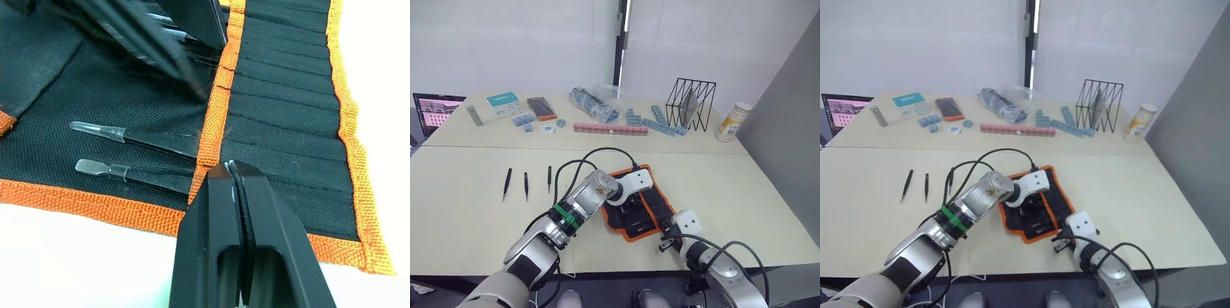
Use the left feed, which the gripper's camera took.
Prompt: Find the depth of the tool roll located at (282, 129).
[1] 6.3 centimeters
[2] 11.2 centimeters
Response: [2]

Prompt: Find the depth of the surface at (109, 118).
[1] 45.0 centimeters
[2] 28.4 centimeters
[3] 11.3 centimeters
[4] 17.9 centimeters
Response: [3]

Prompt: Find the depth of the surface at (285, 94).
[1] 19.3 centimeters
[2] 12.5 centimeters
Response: [2]

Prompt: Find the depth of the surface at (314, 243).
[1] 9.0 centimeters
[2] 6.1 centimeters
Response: [1]

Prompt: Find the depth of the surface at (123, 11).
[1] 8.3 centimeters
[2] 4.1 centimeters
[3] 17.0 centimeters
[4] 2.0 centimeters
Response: [1]

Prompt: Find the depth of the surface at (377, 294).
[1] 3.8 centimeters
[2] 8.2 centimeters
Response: [2]

